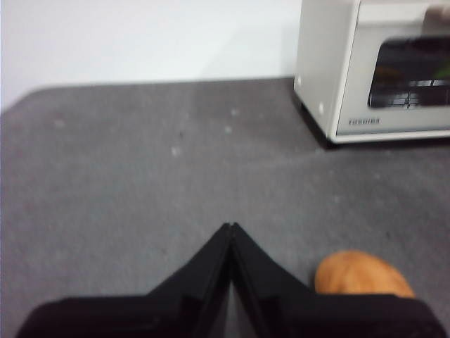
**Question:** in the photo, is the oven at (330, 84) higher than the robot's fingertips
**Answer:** Yes.

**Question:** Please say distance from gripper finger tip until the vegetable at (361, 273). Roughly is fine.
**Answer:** Around 13 centimeters.

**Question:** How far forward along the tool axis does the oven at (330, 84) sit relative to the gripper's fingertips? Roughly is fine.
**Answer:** Around 32 centimeters.

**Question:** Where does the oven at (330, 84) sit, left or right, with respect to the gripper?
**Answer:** Right.

